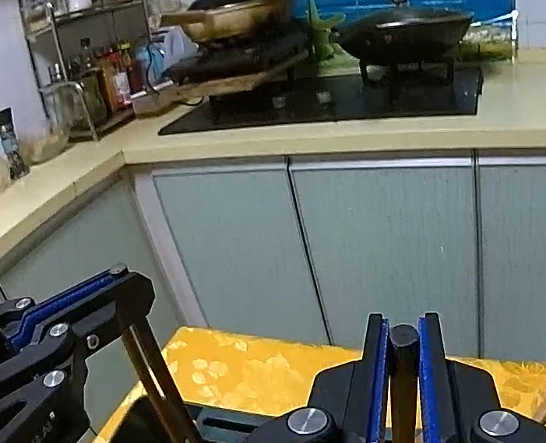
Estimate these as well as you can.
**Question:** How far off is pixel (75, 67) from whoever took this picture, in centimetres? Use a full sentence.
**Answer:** Measured from the camera, pixel (75, 67) is 128.5 centimetres away.

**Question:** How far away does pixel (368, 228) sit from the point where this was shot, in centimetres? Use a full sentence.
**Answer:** The z-distance from the camera to pixel (368, 228) is 95.1 centimetres.

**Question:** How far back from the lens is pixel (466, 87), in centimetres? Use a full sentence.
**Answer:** In camera coordinates, pixel (466, 87) has a depth of 96.1 centimetres.

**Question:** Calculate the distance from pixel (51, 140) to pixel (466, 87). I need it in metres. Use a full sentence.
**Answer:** Going straight from pixel (51, 140) to pixel (466, 87) covers 1.091 metres.

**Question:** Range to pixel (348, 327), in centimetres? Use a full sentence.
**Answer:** Pixel (348, 327) has a depth from the camera of 111.1 centimetres.

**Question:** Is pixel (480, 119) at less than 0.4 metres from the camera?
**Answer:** Nope.

